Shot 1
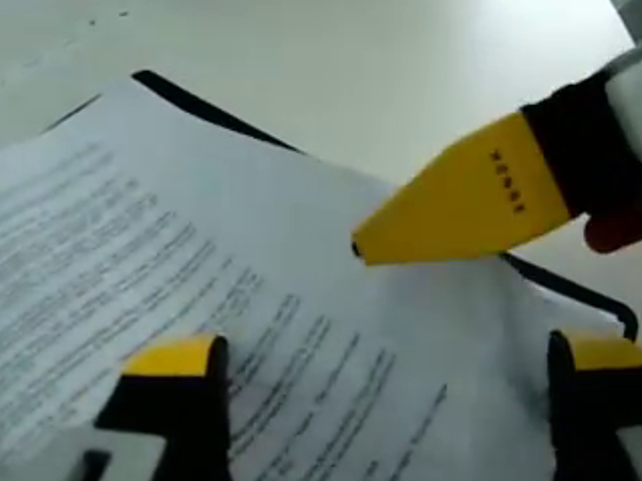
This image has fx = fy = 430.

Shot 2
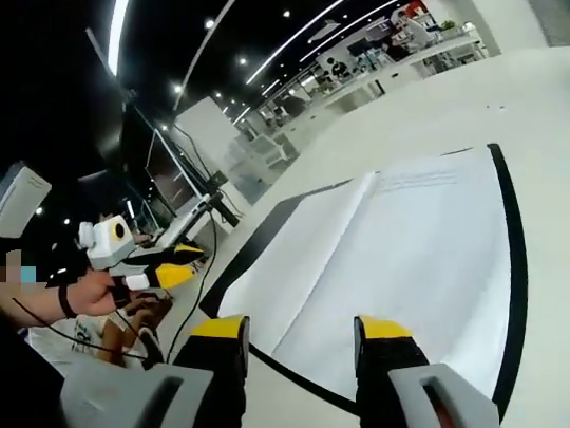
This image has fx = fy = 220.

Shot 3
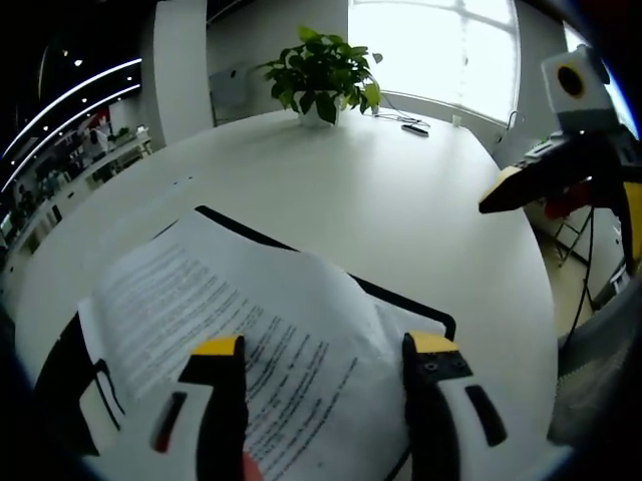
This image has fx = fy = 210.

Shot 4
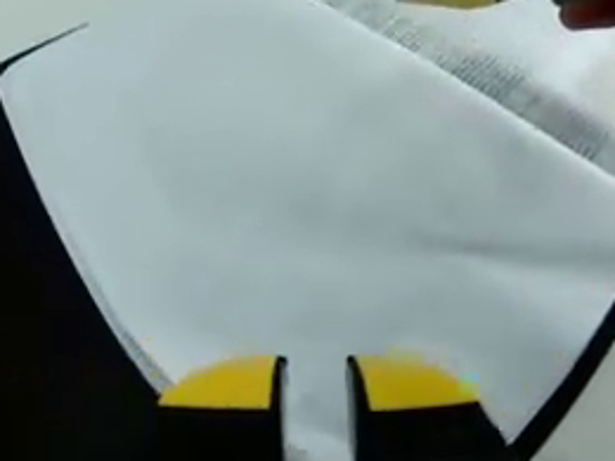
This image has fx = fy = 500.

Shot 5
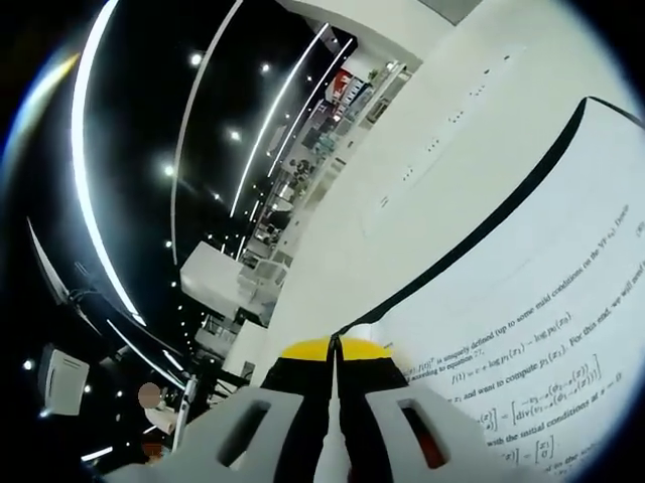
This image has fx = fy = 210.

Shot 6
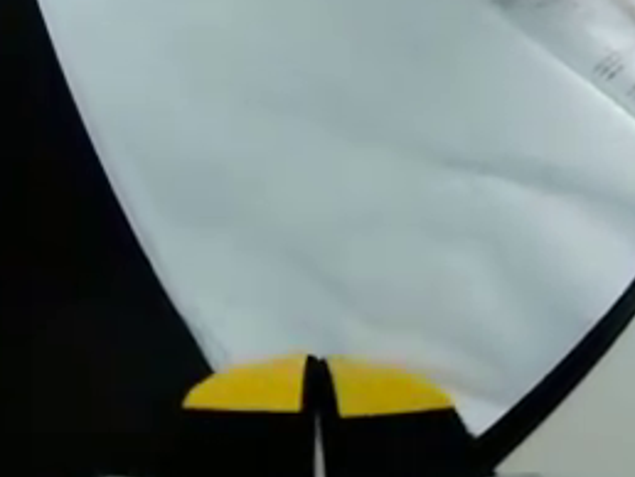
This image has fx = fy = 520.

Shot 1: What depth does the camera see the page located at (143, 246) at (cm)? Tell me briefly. Approximately 16 cm.
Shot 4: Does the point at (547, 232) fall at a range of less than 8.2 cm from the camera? no
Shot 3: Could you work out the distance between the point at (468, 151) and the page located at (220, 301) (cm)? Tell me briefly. Looks like 77 cm.
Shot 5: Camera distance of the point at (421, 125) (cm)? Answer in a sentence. I'd estimate 23 cm.
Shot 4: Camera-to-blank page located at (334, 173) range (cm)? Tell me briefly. 20 cm from the camera.
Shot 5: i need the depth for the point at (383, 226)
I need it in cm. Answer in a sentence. I'd estimate 20 cm.
